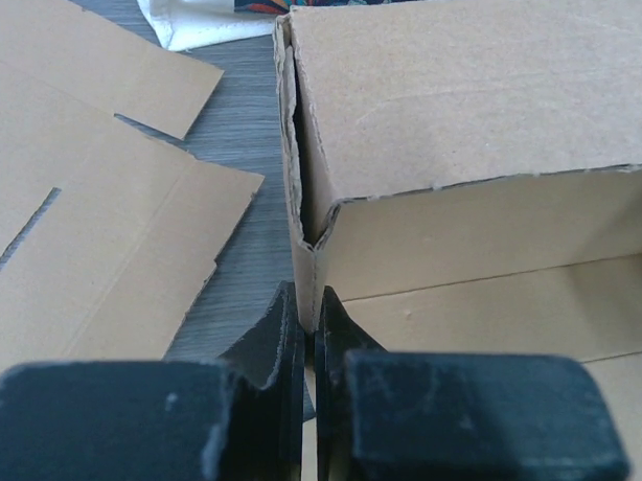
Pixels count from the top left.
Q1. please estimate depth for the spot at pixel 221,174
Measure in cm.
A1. 26.9

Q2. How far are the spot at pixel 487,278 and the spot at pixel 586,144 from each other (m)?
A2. 0.152

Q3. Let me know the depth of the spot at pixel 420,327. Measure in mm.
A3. 233

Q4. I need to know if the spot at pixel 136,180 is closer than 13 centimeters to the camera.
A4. no

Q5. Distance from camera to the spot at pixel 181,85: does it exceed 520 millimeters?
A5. no

